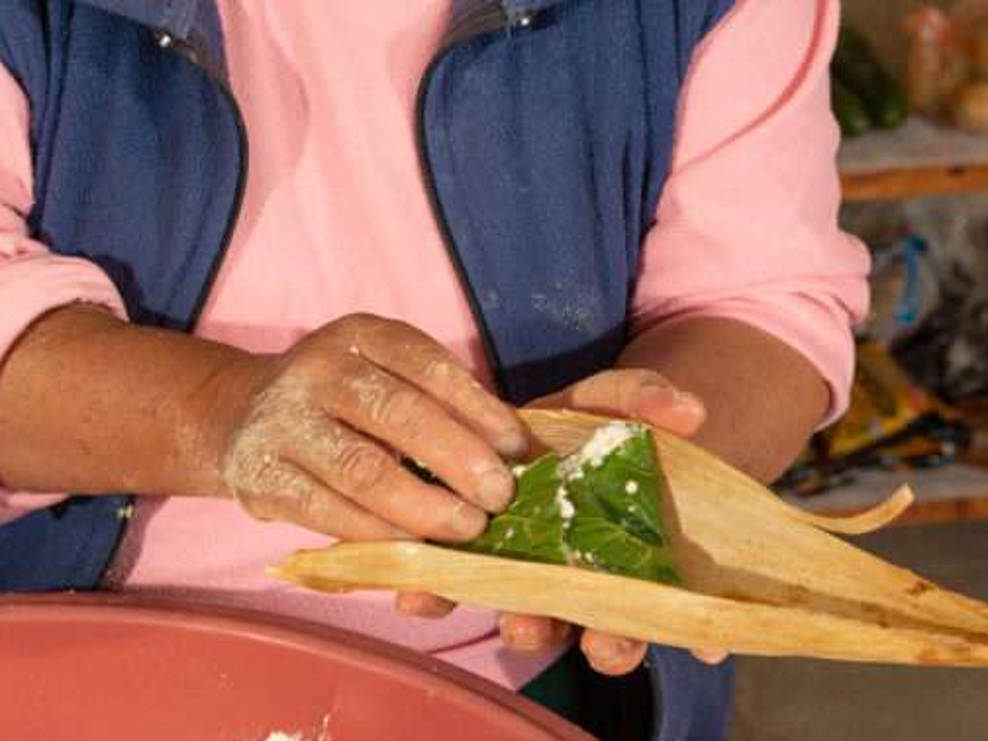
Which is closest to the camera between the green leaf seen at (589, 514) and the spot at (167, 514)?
the green leaf seen at (589, 514)
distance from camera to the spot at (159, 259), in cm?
125.2 cm
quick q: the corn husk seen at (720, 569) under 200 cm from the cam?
yep
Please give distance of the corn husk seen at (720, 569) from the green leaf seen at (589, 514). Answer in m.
0.078 m
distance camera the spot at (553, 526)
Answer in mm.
1045 mm
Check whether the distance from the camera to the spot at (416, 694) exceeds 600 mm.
yep
